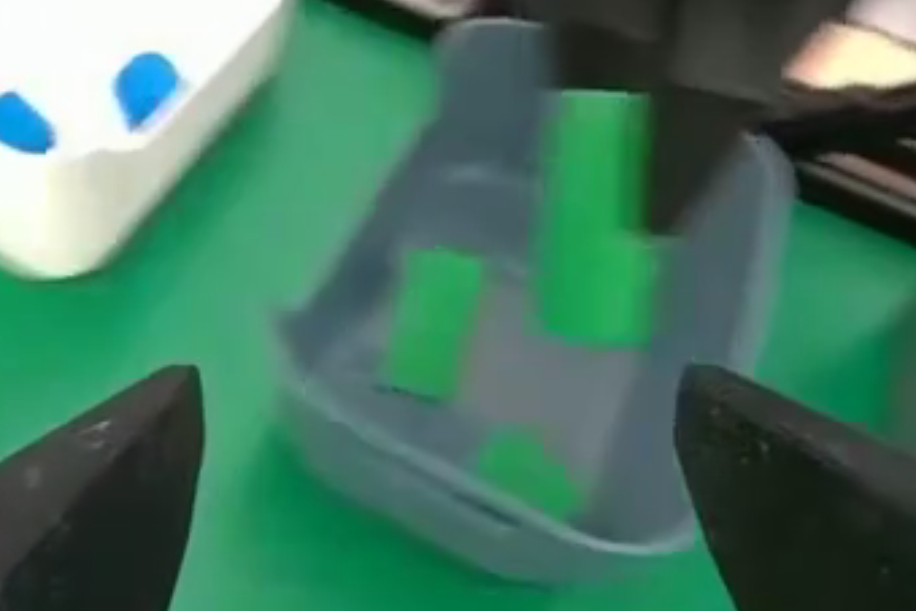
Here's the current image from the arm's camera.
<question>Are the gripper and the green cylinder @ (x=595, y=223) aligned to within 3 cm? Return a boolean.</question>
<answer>false</answer>
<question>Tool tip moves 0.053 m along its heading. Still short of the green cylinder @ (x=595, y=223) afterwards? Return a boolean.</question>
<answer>true</answer>
